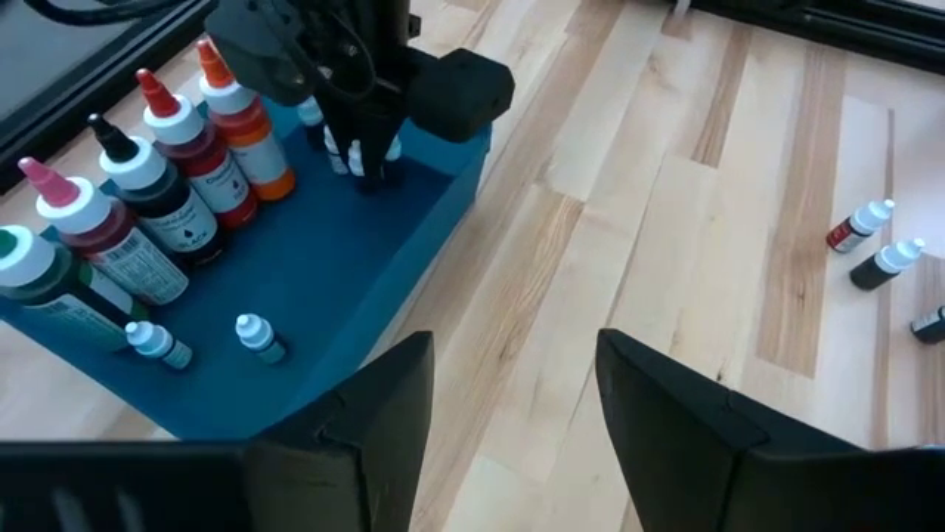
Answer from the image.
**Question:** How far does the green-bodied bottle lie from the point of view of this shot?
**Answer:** 23.3 cm

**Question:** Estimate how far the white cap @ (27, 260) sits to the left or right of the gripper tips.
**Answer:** 22.4 cm left

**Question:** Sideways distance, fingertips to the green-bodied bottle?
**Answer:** 22.0 cm left

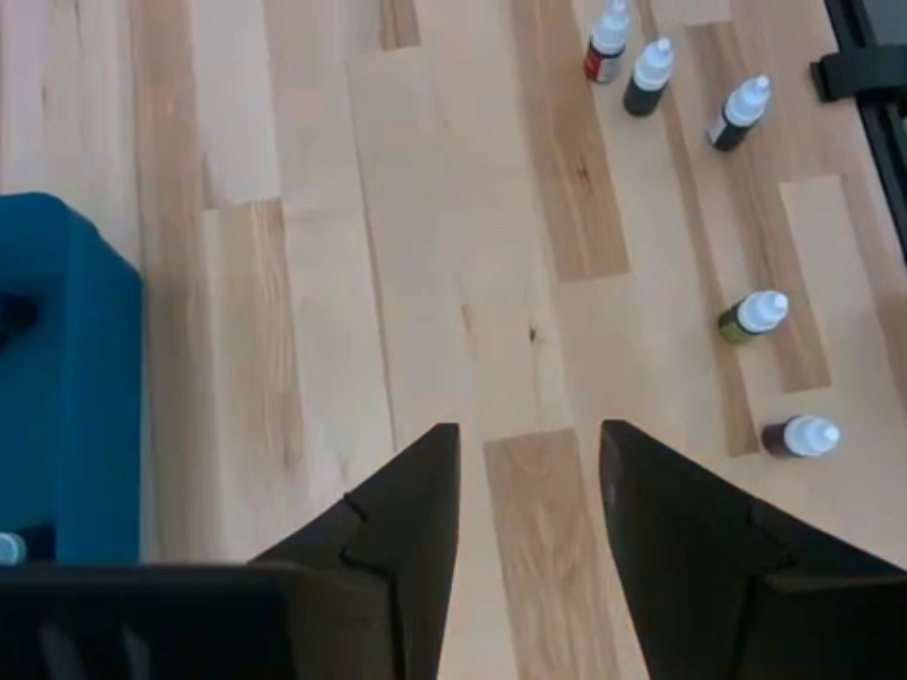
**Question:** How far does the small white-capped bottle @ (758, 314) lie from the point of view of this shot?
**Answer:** 27.5 cm

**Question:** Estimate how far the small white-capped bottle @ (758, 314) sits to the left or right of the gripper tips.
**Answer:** 11.6 cm right

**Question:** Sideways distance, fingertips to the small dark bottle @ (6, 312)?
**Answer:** 25.3 cm left

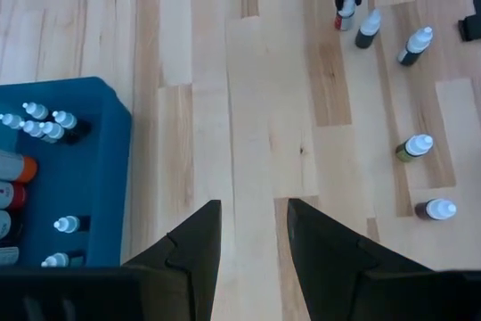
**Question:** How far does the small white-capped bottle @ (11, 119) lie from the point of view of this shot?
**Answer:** 34.0 cm

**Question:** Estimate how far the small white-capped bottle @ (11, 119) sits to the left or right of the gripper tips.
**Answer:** 27.2 cm left

